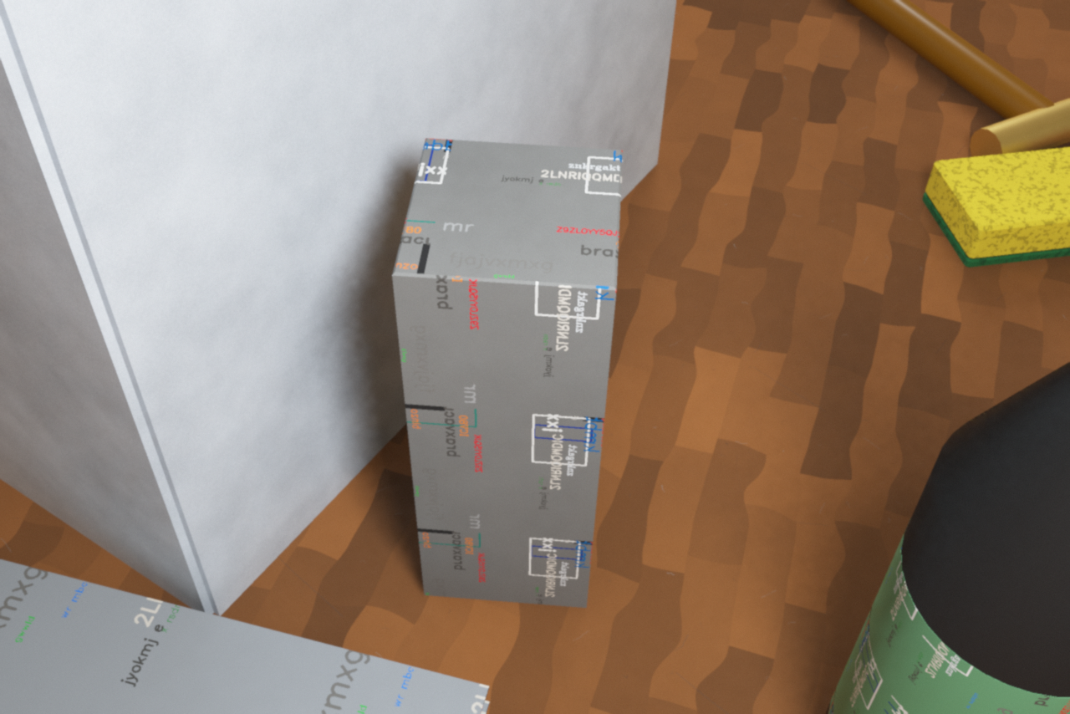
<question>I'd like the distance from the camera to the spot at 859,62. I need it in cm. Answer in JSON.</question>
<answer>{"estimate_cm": 81.1}</answer>
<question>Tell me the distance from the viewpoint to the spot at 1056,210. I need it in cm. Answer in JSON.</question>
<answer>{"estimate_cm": 65.4}</answer>
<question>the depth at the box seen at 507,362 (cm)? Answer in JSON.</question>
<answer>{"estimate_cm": 39.4}</answer>
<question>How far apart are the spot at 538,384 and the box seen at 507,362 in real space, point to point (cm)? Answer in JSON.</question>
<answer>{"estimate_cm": 1.5}</answer>
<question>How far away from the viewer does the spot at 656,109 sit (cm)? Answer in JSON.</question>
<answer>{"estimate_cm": 68.8}</answer>
